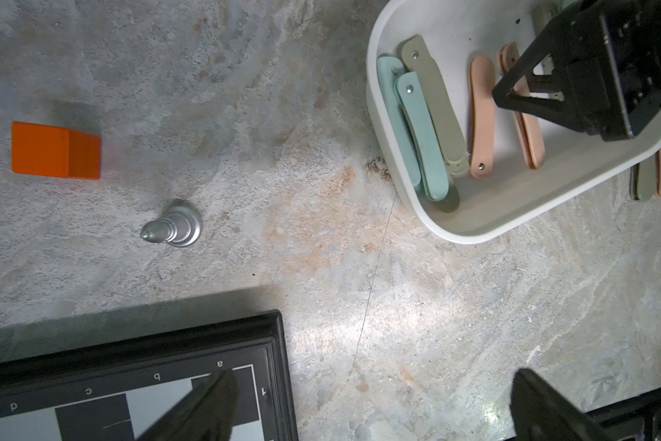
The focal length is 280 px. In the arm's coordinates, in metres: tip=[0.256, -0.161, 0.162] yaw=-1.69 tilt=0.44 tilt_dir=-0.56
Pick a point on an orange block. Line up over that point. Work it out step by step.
Orange block: pixel (55, 150)
Spot straight below the gripper: (335, 270)
Gap right in the image ~ -0.172 m
Gap up in the image ~ 0.087 m
Image right, in the arm's axes = (cos(yaw), sin(yaw)) = (cos(-1.69), sin(-1.69)) = (-0.119, -0.993)
Image up, in the arm's axes = (-sin(yaw), cos(yaw)) = (0.993, -0.119)
Move = gap right * image right + gap up * image up = -0.172 * (-0.119, -0.993) + 0.087 * (0.993, -0.119) = (0.107, 0.160) m
New position = tip + move = (0.256, -0.161) + (0.107, 0.160) = (0.363, -0.001) m
Length of the move = sqrt(0.107**2 + 0.160**2) = 0.192 m
Lined up before the move (within 0.02 m)? 0.192 >= 0.02, so no
